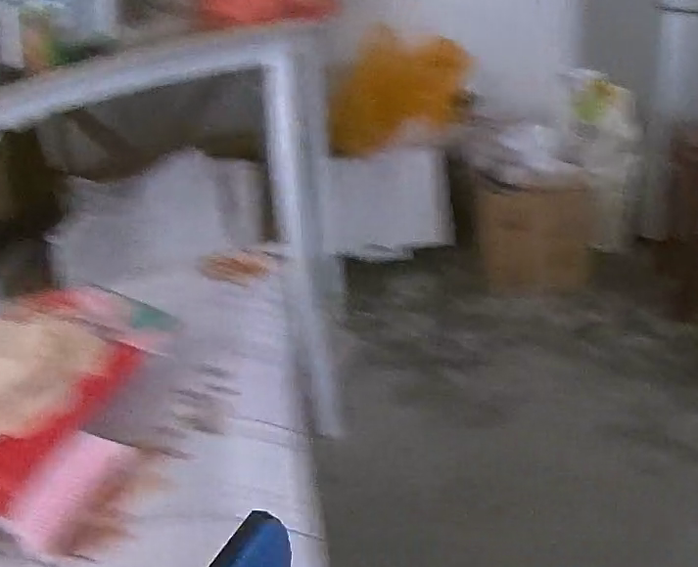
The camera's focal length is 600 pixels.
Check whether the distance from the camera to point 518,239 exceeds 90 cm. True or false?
true

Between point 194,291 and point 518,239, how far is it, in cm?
100.4 cm

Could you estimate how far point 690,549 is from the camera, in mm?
679 mm

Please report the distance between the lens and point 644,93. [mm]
1492 mm

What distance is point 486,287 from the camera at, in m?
1.515 m

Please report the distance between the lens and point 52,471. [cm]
30.5 cm

